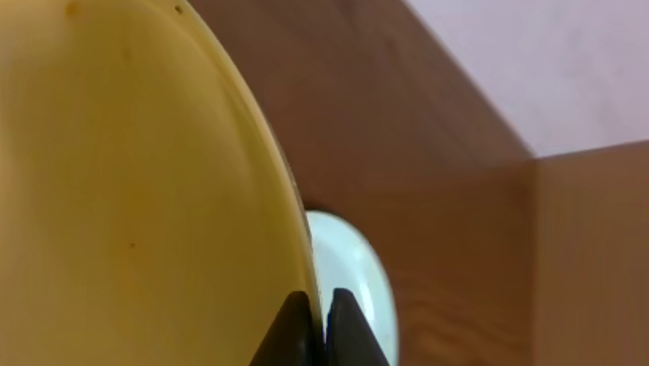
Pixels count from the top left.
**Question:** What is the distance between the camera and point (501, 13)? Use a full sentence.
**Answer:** Point (501, 13) has a depth from the camera of 56.3 centimeters.

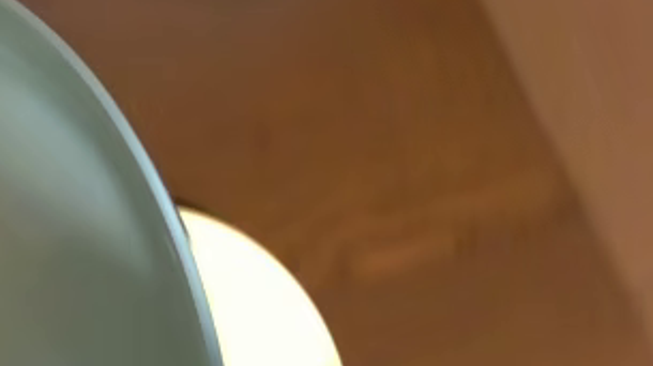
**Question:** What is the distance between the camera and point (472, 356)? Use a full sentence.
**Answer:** Point (472, 356) has a depth from the camera of 43.4 centimeters.

